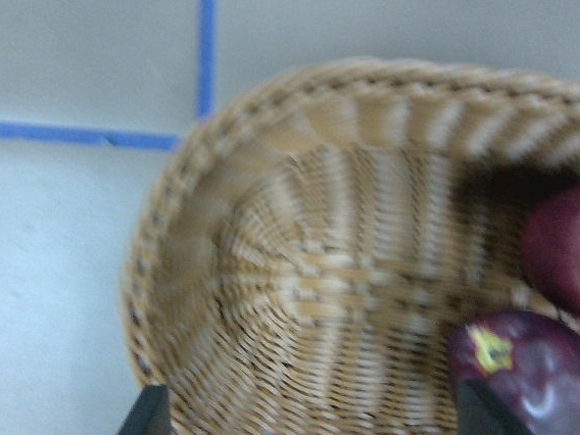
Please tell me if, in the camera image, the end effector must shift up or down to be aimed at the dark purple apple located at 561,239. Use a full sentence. The gripper, to aim squarely at the dark purple apple located at 561,239, must move in the image up.
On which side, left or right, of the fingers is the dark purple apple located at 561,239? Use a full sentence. Horizontally, the dark purple apple located at 561,239 is offset from the gripper to the right.
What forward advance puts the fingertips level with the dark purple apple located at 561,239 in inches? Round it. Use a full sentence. Ignoring sideways offset, the dark purple apple located at 561,239 is ahead of the fingertips along the gripper's pointing direction by 3 inches.
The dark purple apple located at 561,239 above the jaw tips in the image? Yes.
